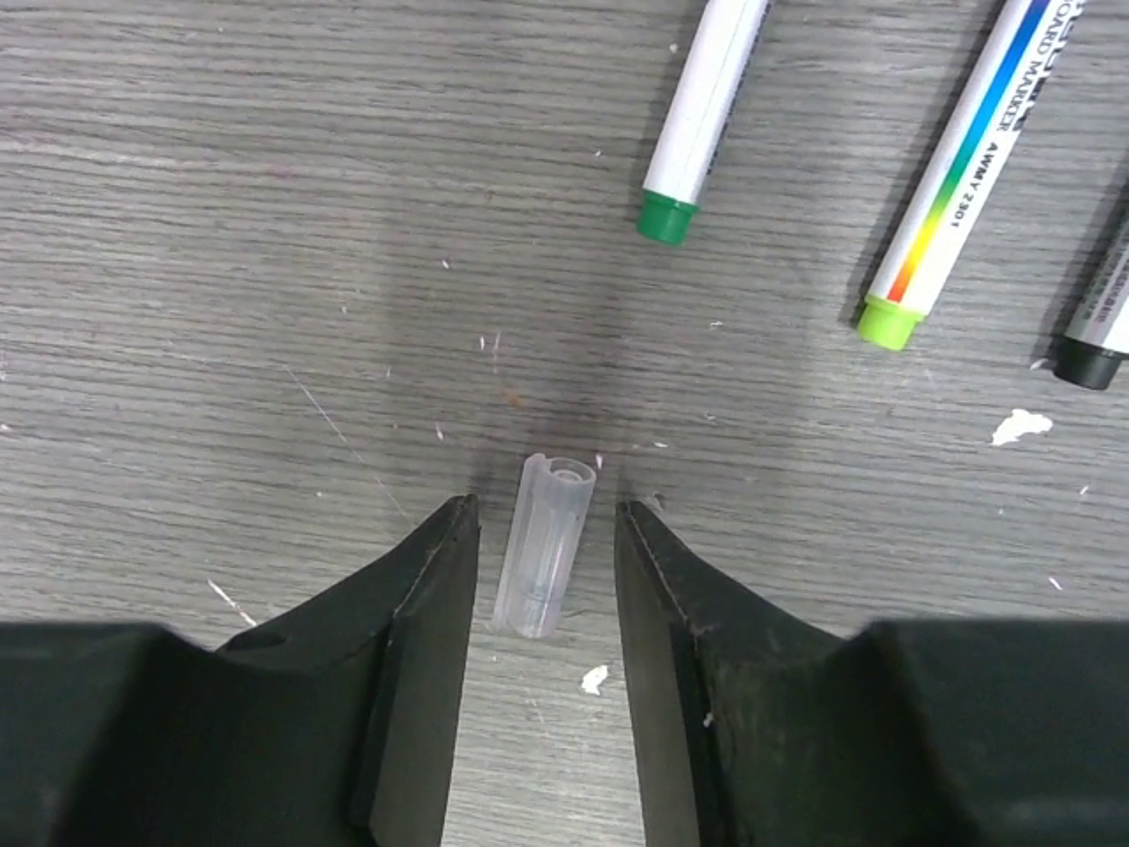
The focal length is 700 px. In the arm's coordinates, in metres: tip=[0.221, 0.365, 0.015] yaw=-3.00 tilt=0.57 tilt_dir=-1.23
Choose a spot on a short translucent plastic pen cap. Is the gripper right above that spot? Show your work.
Short translucent plastic pen cap: pixel (554, 494)
Spot straight below the gripper: (544, 514)
Offset right in the picture ≈ 0.003 m
Offset up in the picture ≈ 0.007 m
Picture right, in the arm's axes = (cos(yaw), sin(yaw)) = (cos(-3.00), sin(-3.00)) = (-0.990, -0.141)
Picture up, in the arm's axes = (-sin(yaw), cos(yaw)) = (0.141, -0.990)
Move = offset right × picture right + offset up × picture up = 0.003 × (-0.990, -0.141) + 0.007 × (0.141, -0.990) = (-0.002, -0.007) m
New position = tip + move = (0.221, 0.365) + (-0.002, -0.007) = (0.219, 0.358) m
Length of the move = √((-0.002)² + (-0.007)²) = 0.007 m
Lined up (within 0.02 m)? 0.007 < 0.02, so yes
